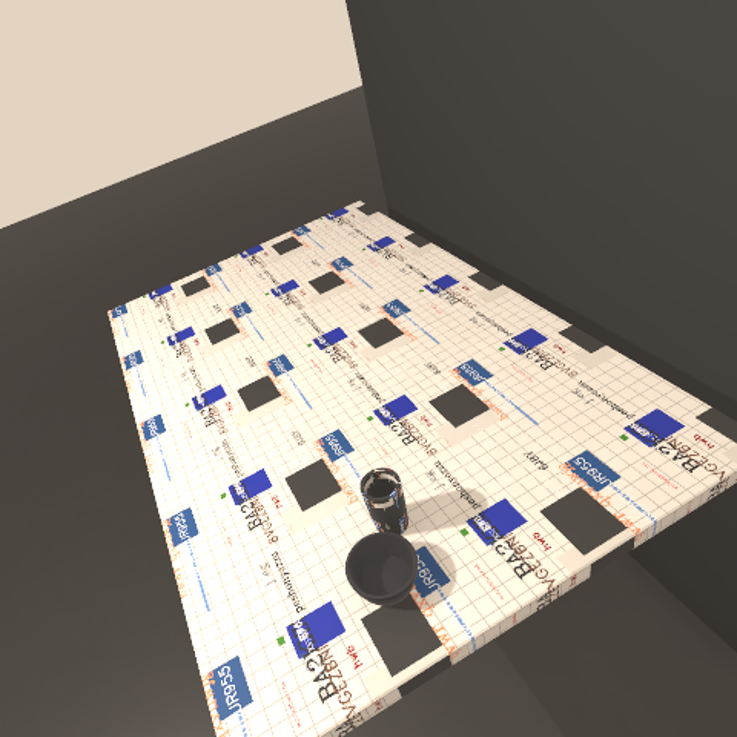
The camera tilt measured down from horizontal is 39°.
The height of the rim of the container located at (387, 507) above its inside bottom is 8 cm.
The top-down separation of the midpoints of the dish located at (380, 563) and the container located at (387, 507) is 8 cm.
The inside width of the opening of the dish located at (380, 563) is 8 cm.
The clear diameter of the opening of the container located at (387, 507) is 4 cm.
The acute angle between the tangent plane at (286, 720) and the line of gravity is 90°.
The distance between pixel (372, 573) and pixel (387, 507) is 8 cm.
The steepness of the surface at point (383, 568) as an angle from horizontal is 0°.
